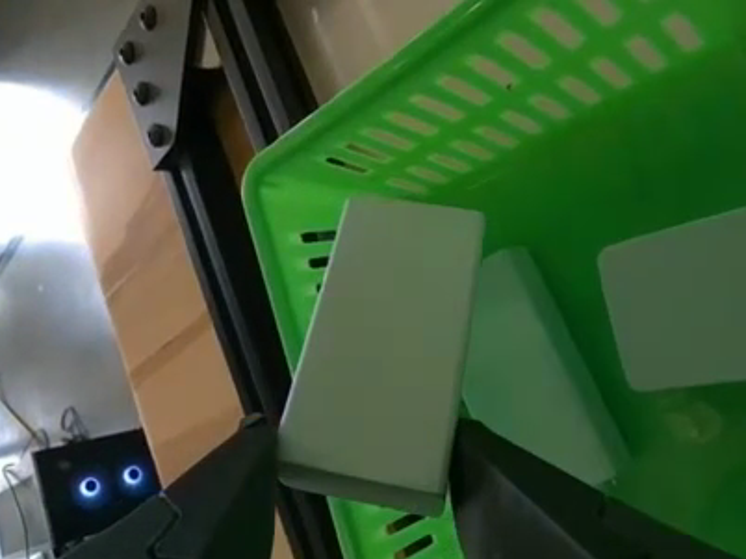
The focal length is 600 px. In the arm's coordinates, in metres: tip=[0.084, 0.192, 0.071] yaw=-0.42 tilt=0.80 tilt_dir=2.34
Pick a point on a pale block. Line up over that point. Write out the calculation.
Pale block: at (383, 350)
Going straight down, the gripper lands at: (365, 444)
Offset right in the picture ≈ 0.003 m
Offset up in the picture ≈ 0.018 m
Picture right, in the arm's axes = (cos(yaw), sin(yaw)) = (cos(-0.42), sin(-0.42)) = (0.913, -0.408)
Picture up, in the arm's axes = (-sin(yaw), cos(yaw)) = (0.408, 0.913)
Move = offset right * picture right + offset up * picture up = 0.003 * (0.913, -0.408) + 0.018 * (0.408, 0.913) = (0.010, 0.015) m
Target = tip + move = (0.084, 0.192) + (0.010, 0.015) = (0.094, 0.207) m
Length of the move = sqrt(0.010^2 + 0.015^2) = 0.018 m
Lined up to begin with (within 0.02 m)? 0.018 < 0.02, so yes
